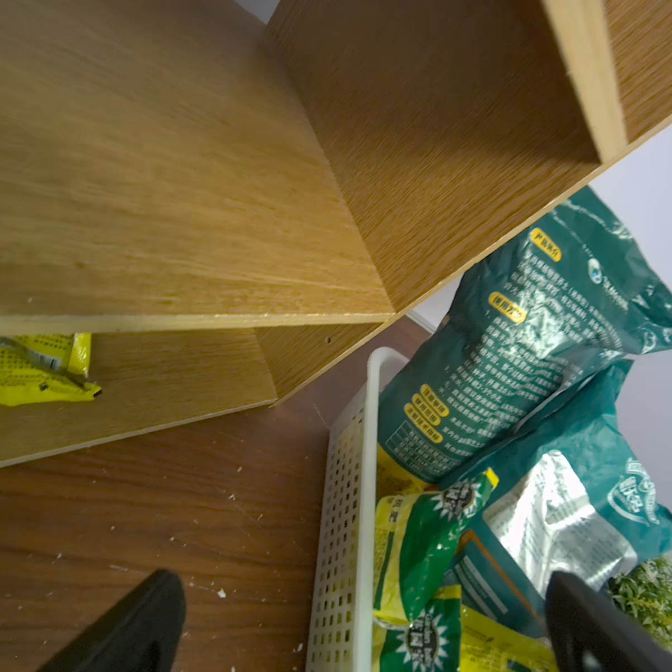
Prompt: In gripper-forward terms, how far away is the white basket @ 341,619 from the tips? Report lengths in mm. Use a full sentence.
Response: Along the tool axis, the white basket @ 341,619 sits beyond the tool tip by 97 mm.

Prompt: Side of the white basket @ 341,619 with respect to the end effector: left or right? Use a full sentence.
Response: In this image, the white basket @ 341,619 sits on the gripper's left.

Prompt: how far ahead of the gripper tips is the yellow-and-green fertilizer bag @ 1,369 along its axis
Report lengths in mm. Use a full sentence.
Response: The forward offset of the yellow-and-green fertilizer bag @ 1,369 from the gripper's fingertips along the approach axis is 119 mm.

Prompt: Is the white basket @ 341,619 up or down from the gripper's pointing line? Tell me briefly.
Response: The gripper should go down.

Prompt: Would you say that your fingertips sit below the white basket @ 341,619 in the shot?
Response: No.

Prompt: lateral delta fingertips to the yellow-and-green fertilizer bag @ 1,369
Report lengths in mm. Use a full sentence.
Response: Measured sideways from the fingers, the position of the yellow-and-green fertilizer bag @ 1,369 is 197 mm left.

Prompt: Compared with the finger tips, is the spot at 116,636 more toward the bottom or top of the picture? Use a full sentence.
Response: The spot at 116,636 is nearer the bottom of the picture than the finger tips.

